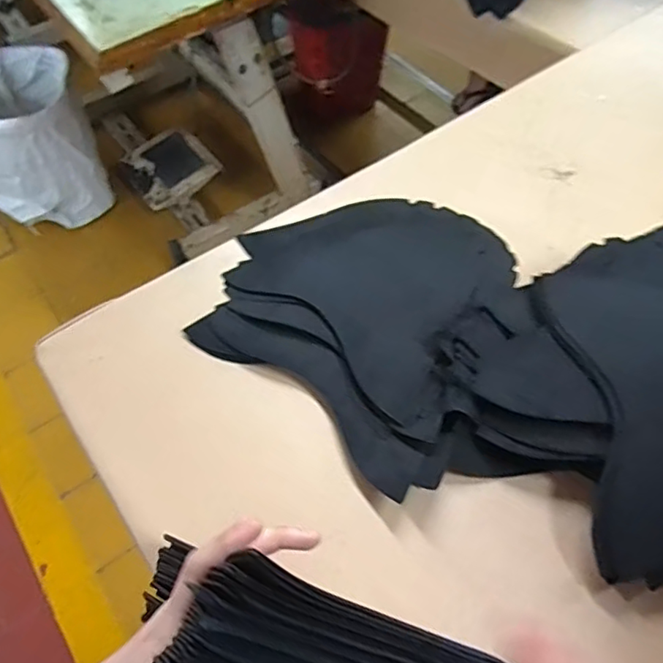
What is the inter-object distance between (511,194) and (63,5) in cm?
84.0

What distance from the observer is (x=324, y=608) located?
0.24 metres

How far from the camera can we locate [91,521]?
1221 mm

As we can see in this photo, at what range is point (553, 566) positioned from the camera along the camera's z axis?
46.7 centimetres

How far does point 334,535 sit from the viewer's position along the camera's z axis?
1.525 feet

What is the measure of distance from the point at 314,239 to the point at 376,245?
6.9 cm

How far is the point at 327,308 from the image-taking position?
58.3cm

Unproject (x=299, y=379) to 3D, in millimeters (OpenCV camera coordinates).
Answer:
(-32, 48, 563)

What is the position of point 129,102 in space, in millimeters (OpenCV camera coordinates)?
(-649, -727, 1861)

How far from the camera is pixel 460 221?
65.9cm

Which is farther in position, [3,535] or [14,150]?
[14,150]

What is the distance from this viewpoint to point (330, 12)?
1.54 m

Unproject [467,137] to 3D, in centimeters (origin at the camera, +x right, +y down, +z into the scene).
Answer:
(16.0, -23.1, 73.6)

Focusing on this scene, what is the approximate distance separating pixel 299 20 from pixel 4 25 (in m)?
1.18

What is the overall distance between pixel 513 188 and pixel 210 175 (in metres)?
1.18

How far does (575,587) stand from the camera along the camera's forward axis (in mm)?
457

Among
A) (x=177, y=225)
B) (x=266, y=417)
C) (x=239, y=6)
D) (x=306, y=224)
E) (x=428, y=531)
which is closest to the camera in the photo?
(x=428, y=531)

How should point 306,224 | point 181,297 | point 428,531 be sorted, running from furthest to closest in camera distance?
1. point 306,224
2. point 181,297
3. point 428,531

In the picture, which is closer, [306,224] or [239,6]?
[306,224]

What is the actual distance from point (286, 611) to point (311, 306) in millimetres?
382

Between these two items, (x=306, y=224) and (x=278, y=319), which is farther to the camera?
(x=306, y=224)

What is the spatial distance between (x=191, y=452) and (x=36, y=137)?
4.172 ft

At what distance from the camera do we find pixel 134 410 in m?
0.53
